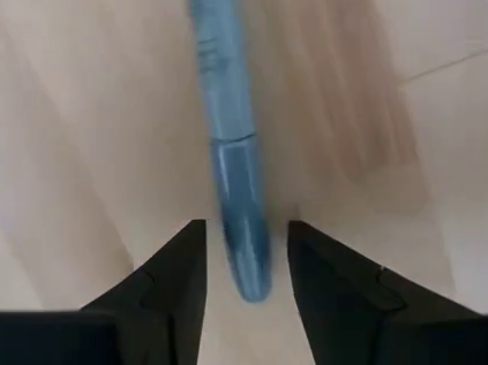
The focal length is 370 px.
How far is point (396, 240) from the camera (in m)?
0.107
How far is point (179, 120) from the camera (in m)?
0.110
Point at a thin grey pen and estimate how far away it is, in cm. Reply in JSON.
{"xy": [225, 112], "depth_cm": 9.7}
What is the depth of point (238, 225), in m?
0.105
